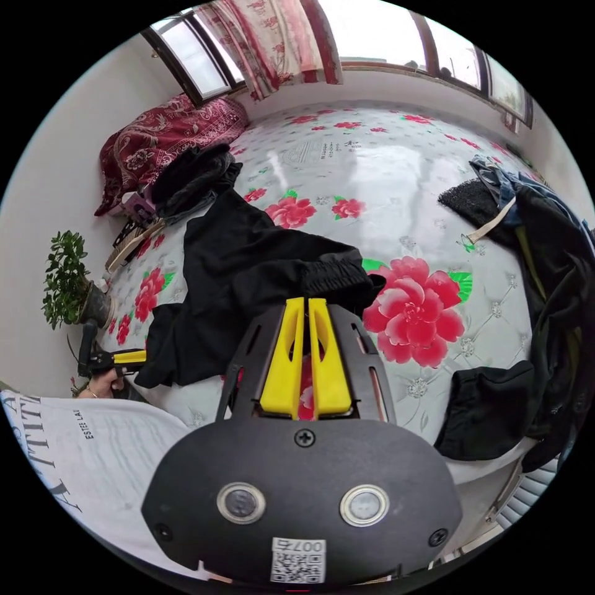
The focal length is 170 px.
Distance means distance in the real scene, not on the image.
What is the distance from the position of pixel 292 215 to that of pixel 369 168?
1.154 feet

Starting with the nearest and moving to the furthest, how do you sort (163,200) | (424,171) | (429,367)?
(429,367) → (424,171) → (163,200)

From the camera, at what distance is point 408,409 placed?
24.0 cm

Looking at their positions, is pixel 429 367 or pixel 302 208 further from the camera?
pixel 302 208

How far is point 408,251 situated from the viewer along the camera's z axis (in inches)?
13.49

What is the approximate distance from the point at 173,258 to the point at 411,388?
84.3 centimetres

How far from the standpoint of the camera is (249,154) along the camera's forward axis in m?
0.790

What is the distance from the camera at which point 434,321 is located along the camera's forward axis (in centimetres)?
27.9

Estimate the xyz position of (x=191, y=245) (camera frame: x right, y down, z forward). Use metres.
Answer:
(-0.392, -0.214, 0.536)

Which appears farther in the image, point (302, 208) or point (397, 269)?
point (302, 208)

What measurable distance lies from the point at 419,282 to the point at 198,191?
890mm

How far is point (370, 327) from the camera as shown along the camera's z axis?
0.312 metres

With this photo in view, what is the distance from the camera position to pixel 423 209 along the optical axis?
37.1cm

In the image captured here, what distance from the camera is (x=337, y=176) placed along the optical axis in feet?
1.633

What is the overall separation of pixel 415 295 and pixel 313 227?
0.301m

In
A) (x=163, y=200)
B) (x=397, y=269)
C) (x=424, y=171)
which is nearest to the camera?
(x=397, y=269)

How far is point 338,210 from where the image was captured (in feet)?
1.434

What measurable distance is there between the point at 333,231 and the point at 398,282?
20.6cm

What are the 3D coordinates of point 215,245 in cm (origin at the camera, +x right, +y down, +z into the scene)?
(-26.7, -18.8, 49.8)

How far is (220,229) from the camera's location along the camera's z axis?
522 millimetres

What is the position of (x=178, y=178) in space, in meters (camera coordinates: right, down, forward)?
(-0.544, -0.564, 0.539)

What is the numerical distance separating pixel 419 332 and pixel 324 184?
522 mm

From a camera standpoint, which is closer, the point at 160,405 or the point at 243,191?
the point at 160,405
